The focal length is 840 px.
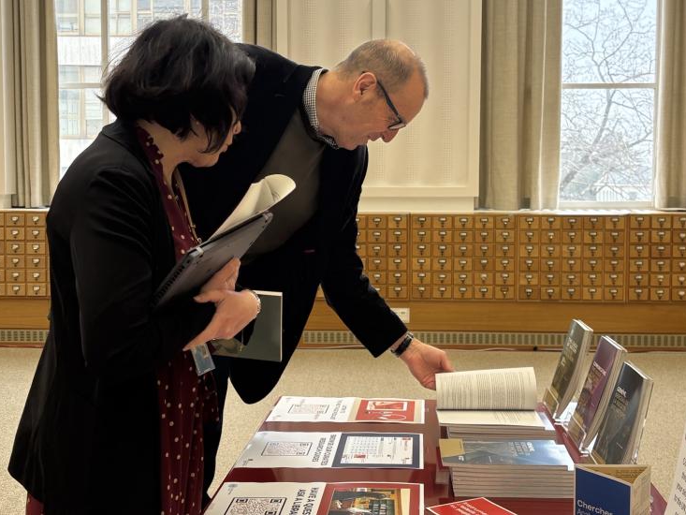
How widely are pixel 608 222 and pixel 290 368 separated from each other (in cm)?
255

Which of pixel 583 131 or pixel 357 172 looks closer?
pixel 357 172

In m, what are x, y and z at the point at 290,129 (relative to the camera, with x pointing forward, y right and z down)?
(2.27, -0.14, -0.34)

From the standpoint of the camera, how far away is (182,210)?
1.55 m

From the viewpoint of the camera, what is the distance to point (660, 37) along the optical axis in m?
6.63

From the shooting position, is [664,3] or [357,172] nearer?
[357,172]

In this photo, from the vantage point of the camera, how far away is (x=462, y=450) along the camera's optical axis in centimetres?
173

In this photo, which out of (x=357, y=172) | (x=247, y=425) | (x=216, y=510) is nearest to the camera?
(x=216, y=510)

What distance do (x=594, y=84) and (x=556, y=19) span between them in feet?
2.10

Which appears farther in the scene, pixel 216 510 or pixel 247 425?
pixel 247 425

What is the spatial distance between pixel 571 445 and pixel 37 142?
5934 millimetres

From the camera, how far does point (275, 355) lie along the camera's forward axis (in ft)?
5.63

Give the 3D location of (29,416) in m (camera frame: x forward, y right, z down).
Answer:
(1.47, -0.54, 0.27)

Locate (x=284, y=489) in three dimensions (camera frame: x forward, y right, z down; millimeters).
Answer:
(1637, -114, 448)

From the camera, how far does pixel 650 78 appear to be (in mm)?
6805

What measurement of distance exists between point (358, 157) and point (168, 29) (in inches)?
42.6

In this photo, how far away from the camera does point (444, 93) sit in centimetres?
641

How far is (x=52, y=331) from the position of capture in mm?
1408

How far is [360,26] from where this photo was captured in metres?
6.42

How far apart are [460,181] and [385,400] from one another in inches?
168

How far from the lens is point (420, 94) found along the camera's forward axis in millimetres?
2233

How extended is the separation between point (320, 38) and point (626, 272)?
288cm

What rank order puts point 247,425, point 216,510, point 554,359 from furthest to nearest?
point 554,359 → point 247,425 → point 216,510
